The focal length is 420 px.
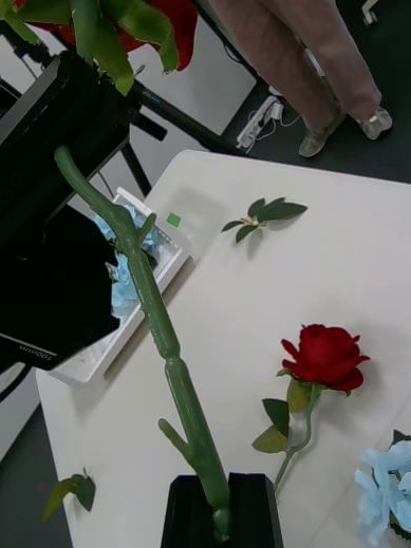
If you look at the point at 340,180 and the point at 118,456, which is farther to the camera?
the point at 118,456

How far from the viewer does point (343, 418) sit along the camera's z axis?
0.44 meters

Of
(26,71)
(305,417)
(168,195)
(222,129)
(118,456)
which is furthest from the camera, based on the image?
(222,129)

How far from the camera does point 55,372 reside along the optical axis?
0.79 meters

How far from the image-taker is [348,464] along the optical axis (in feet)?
1.35

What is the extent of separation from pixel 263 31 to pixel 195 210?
3.136ft

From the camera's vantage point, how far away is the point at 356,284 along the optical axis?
512 mm

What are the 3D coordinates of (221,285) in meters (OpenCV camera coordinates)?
(0.027, 0.020, 0.712)

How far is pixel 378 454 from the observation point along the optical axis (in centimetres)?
31.8

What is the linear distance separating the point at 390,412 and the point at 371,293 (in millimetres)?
143

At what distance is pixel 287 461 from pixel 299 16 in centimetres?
139.7

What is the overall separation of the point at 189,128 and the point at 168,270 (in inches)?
26.17

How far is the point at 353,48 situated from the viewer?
148.1 cm

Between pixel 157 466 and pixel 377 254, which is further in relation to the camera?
pixel 157 466

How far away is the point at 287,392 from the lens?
0.50m

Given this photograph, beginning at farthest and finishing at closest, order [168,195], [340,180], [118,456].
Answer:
[168,195] > [118,456] > [340,180]

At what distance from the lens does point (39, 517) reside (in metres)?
2.19

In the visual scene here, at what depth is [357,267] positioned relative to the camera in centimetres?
52.3

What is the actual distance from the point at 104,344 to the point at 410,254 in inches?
25.19

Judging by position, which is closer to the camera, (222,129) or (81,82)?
(81,82)

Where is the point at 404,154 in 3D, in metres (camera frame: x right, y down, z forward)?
(0.743, -0.447, 1.538)

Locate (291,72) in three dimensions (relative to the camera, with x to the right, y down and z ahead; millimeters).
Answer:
(336, -792, 1626)

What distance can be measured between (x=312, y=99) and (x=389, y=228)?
1.41 m
